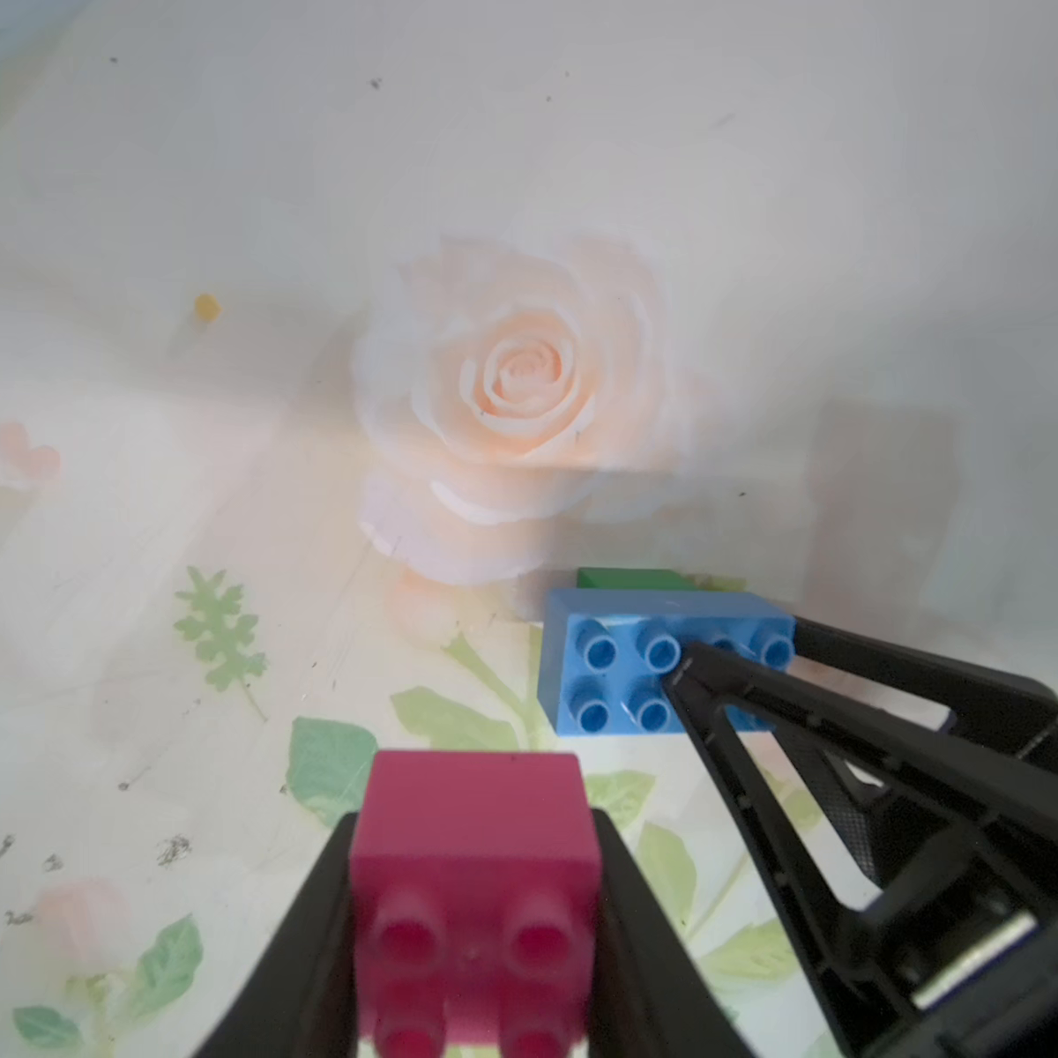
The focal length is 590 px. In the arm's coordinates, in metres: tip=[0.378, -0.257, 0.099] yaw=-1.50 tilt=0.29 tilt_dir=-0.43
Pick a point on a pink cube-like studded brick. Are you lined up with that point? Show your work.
Pink cube-like studded brick: at (475, 861)
Where the gripper would land: (478, 847)
Offset right in the image ≈ -0.003 m
Offset up in the image ≈ 0.013 m (measured parallel to the ground, though from here the point appears below the landing spot)
Image right, in the arm's axes = (cos(yaw), sin(yaw)) = (cos(-1.50), sin(-1.50)) = (0.071, -0.997)
Image up, in the arm's axes = (-sin(yaw), cos(yaw)) = (0.997, 0.071)
Move = offset right × image right + offset up × image up = -0.003 × (0.071, -0.997) + 0.013 × (0.997, 0.071) = (0.013, 0.004) m
New position = tip + move = (0.378, -0.257) + (0.013, 0.004) = (0.391, -0.253) m
Length of the move = √(0.013² + 0.004²) = 0.014 m
Lined up (within 0.02 m)? 0.014 < 0.02, so yes
